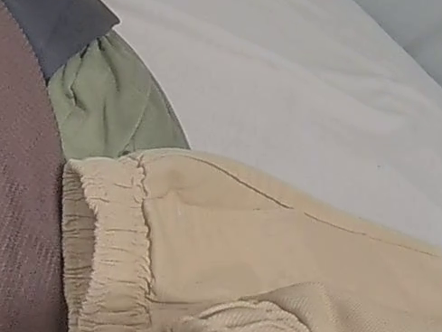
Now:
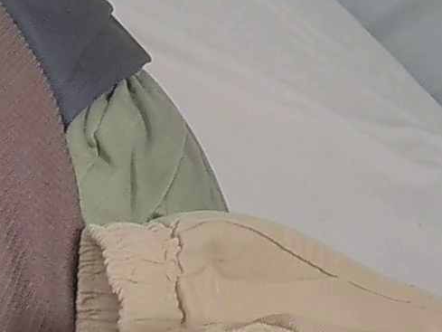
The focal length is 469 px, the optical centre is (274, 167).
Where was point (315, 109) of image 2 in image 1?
[277, 62]
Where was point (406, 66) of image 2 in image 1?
[377, 19]
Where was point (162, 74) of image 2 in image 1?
[130, 34]
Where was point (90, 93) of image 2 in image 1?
[66, 53]
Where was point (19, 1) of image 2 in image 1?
out of view
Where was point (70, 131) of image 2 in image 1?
[51, 85]
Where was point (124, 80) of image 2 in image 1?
[95, 40]
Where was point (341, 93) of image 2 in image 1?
[305, 46]
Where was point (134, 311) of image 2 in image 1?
[107, 224]
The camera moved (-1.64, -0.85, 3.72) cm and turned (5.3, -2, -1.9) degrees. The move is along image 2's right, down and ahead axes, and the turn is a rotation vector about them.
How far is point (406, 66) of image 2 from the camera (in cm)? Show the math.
Same point in image 1: (377, 19)
Lens distortion: too large to triangulate
Depth ≈ 114.3 cm
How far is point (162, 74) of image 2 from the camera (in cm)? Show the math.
Same point in image 1: (130, 34)
Lens distortion: too large to triangulate
Depth ≈ 31.2 cm
